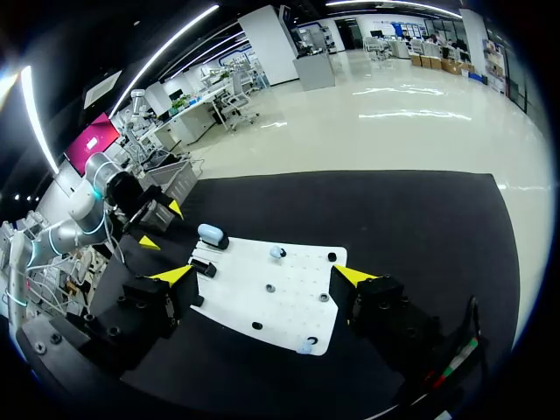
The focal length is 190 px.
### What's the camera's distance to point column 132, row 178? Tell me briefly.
Point column 132, row 178 sits about 29.3 cm away.

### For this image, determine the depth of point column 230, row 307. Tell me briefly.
It's roughly 25.5 cm from the lens.

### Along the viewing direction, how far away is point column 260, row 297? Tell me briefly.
Close to 25.3 cm.

